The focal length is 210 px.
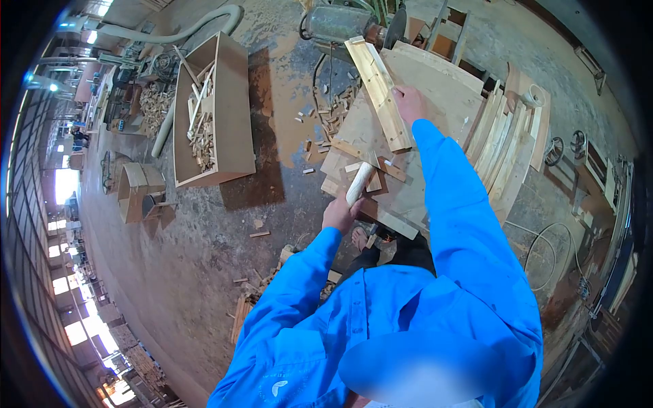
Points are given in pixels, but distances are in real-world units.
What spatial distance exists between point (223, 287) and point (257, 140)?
60.82 inches

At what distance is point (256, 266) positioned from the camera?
1.728 meters

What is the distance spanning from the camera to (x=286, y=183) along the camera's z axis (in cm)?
159.5

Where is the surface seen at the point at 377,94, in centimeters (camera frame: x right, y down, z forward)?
(15.0, -33.5, 55.6)

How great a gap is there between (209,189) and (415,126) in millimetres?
1941

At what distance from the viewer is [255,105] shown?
1.621m

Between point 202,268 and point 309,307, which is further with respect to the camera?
point 202,268

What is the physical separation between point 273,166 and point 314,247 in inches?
49.09

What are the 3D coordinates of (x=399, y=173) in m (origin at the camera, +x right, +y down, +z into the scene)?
(0.202, -0.092, 0.564)

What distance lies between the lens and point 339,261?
1.541 meters

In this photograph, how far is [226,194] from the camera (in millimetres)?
1782

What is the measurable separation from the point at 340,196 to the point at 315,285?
10.67 inches

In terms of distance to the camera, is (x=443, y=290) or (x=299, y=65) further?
(x=299, y=65)

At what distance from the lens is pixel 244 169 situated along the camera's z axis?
1538mm

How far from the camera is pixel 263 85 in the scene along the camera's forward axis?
1602 mm

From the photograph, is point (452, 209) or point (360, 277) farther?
point (360, 277)

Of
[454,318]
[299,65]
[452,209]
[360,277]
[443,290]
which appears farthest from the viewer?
[299,65]

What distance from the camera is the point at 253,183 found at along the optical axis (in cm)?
168.9

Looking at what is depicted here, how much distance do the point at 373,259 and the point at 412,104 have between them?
100.7 centimetres

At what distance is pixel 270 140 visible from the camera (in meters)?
1.597

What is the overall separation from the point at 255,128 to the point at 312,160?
61.2 cm

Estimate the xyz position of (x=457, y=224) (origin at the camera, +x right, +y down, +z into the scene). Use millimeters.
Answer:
(201, 29, 280)

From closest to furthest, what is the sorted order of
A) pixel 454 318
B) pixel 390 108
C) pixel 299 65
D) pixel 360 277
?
pixel 454 318 < pixel 360 277 < pixel 390 108 < pixel 299 65
